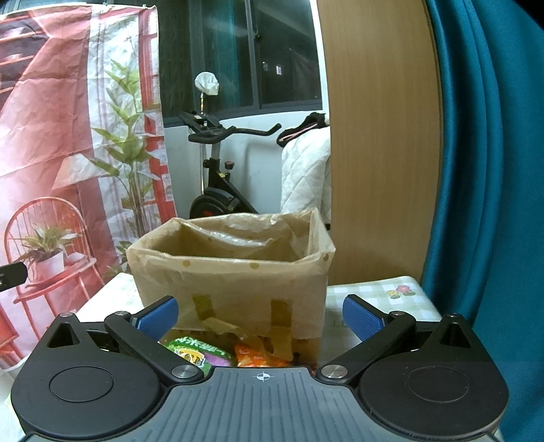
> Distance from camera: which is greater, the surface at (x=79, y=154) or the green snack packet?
the surface at (x=79, y=154)
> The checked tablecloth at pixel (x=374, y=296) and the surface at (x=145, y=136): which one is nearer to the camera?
the checked tablecloth at pixel (x=374, y=296)
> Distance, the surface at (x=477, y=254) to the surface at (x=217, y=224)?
0.603 metres
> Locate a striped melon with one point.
striped melon not found
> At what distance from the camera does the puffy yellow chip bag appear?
puffy yellow chip bag not found
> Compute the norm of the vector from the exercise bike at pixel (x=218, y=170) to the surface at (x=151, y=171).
0.409 metres
